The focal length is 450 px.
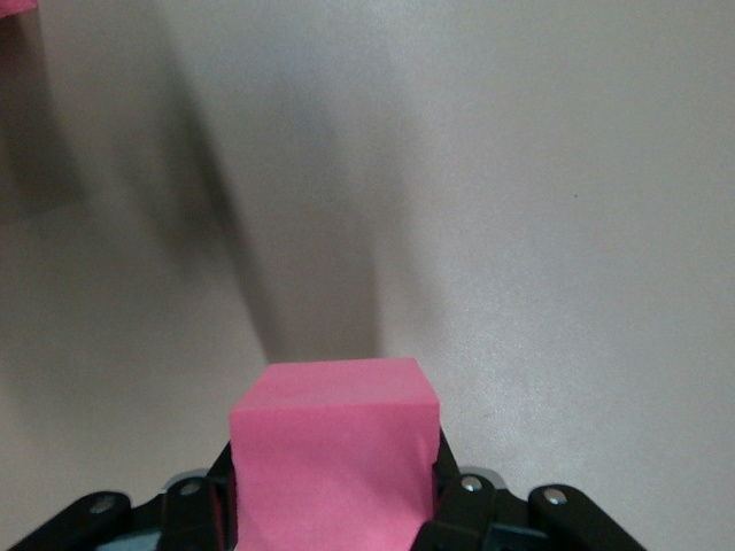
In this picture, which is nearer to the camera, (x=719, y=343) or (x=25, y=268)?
(x=719, y=343)

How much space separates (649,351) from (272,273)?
206 millimetres

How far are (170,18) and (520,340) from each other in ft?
0.833

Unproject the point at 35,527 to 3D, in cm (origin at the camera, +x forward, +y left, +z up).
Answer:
(27.4, 20.8, -15.6)

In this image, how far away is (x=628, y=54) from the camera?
21.8cm

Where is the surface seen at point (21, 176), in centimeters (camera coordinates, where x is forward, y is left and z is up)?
(25.0, 19.8, 5.7)

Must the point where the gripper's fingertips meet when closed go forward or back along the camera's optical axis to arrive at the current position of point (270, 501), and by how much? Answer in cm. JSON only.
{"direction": "back", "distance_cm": 4.1}

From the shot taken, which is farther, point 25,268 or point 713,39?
point 25,268

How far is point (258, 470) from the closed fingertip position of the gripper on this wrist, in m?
0.046

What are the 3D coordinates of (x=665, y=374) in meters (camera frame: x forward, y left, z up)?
(0.234, -0.157, -0.052)

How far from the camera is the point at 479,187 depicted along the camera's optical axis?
0.231 meters

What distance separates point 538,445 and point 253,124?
234 mm

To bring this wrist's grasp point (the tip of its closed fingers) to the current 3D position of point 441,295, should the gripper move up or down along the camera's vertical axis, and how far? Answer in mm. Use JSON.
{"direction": "up", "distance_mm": 50}

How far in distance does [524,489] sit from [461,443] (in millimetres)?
44

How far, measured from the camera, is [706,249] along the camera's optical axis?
0.225 metres

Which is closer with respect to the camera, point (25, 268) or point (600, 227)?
point (600, 227)

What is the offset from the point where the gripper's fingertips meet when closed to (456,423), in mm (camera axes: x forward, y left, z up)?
(82, -59, -21)

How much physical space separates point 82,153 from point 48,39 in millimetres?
62

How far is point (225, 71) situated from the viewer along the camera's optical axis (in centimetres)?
23.5

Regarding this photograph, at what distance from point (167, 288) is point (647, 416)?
273 millimetres

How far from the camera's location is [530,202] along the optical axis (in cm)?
23.0

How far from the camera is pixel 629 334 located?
9.19 inches

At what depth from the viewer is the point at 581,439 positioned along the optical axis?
242 millimetres

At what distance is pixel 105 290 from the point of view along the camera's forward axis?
9.98 inches

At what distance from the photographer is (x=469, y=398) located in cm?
24.4
